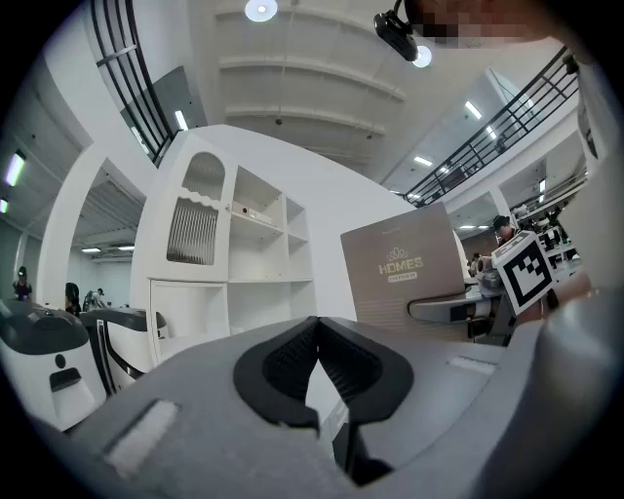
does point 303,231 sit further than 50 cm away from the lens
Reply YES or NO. YES
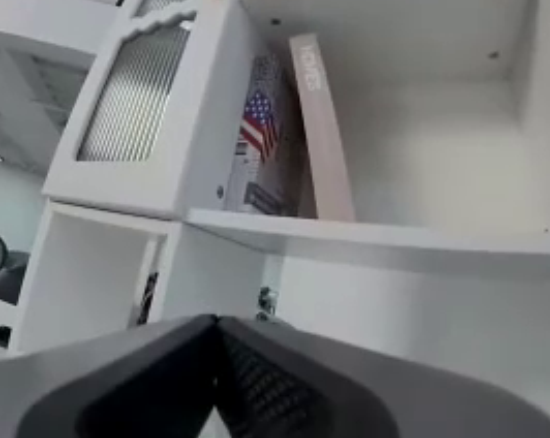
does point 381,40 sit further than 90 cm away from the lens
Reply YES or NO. NO
